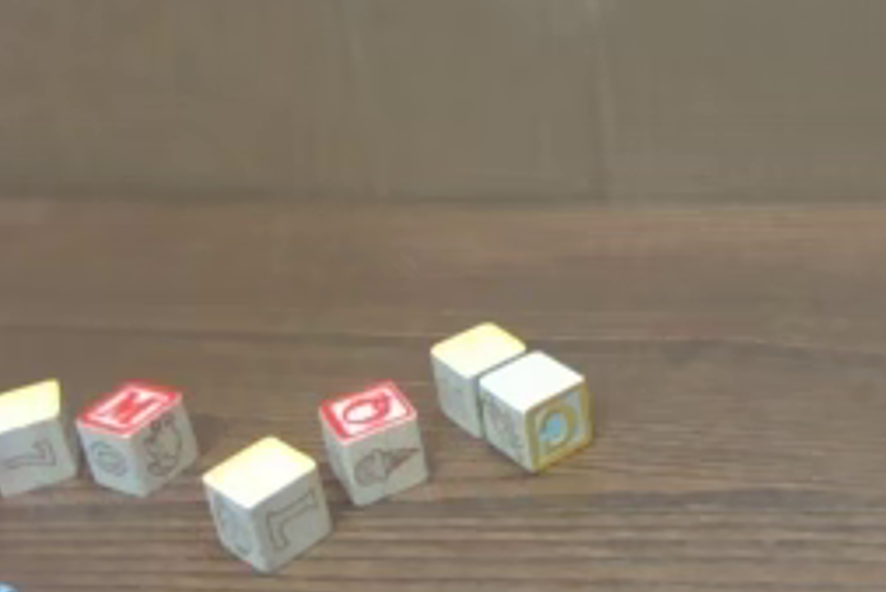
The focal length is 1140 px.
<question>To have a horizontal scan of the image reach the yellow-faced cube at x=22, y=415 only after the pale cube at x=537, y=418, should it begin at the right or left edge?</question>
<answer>right</answer>
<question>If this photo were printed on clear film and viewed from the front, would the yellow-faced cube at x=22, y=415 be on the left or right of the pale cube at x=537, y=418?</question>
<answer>left</answer>
